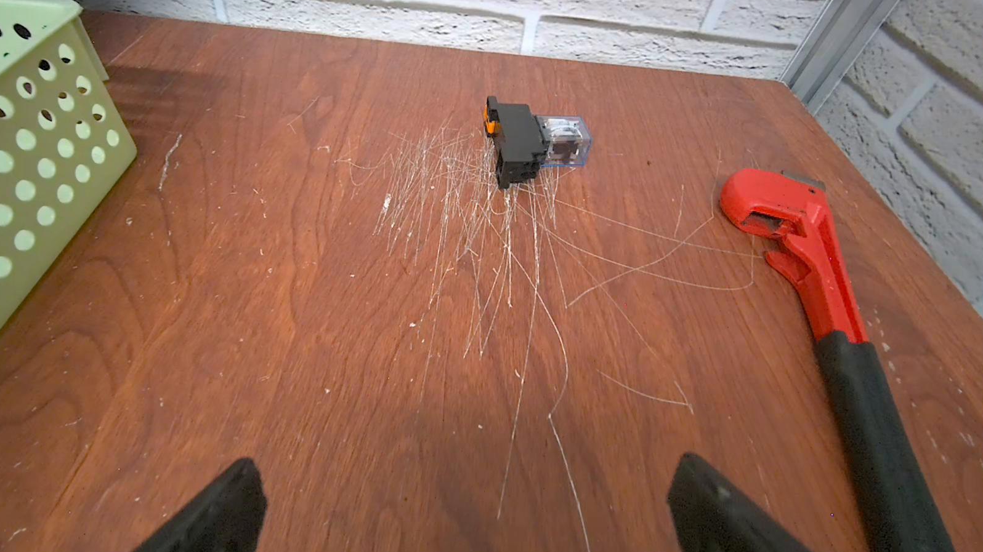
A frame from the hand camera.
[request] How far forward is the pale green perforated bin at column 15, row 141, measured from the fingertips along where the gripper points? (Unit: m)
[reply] 0.127 metres
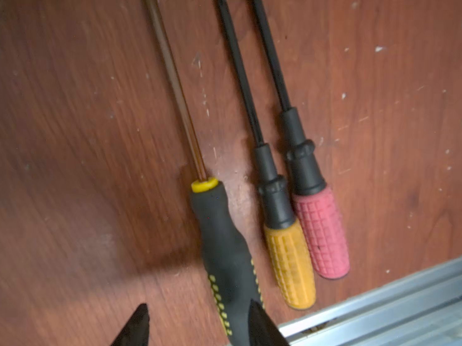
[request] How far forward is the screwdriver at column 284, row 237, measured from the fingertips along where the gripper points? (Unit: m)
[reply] 0.028 metres
